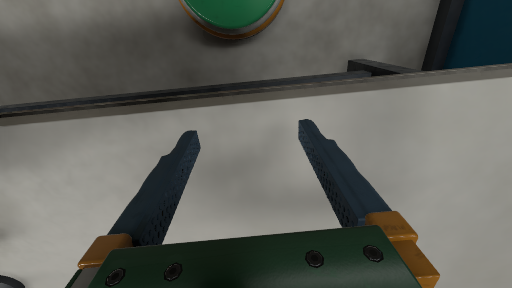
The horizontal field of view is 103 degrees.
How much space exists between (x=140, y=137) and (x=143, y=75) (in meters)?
0.812

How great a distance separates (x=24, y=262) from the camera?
0.396m

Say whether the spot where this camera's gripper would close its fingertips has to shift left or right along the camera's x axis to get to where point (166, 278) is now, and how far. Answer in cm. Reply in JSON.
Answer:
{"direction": "left", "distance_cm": 1.7}

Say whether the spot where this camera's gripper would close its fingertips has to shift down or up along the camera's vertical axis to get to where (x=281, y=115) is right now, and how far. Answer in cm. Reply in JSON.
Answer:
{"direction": "up", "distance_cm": 3.0}

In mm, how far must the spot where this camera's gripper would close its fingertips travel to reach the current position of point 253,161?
143

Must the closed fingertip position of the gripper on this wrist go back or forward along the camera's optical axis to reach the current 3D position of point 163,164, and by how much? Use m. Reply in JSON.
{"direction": "back", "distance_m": 0.047}

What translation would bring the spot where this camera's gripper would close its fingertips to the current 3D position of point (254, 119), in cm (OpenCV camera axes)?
(0.4, -2.5, 10.8)

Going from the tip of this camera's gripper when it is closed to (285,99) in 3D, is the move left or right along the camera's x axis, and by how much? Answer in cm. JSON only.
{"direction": "right", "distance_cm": 4.4}

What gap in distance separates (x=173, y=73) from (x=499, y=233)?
113.0 cm

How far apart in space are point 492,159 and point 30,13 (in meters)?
1.465

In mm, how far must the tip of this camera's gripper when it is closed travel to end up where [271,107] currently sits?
112

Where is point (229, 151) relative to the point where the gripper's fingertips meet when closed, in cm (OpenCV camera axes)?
(-3.2, 1.9, 13.0)

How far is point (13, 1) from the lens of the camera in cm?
80.0

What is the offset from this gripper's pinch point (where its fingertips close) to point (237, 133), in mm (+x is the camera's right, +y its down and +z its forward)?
(-19, -7, 117)

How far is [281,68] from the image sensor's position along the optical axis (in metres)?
0.951

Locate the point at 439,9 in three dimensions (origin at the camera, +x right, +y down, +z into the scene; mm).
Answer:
(761, -558, 854)

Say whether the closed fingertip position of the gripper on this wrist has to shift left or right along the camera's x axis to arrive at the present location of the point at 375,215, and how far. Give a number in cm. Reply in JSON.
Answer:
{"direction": "right", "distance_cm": 4.9}

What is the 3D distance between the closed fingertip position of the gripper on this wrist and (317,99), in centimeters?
13.9

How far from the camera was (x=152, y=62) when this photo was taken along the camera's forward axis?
0.920 meters

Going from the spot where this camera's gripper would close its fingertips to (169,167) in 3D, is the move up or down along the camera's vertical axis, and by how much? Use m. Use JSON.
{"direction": "down", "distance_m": 0.021}
